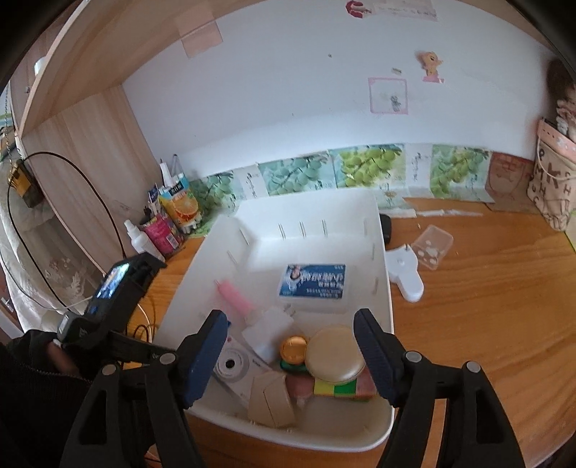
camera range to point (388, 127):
34 centimeters.
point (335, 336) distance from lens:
18 centimeters.
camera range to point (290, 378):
20 centimeters.
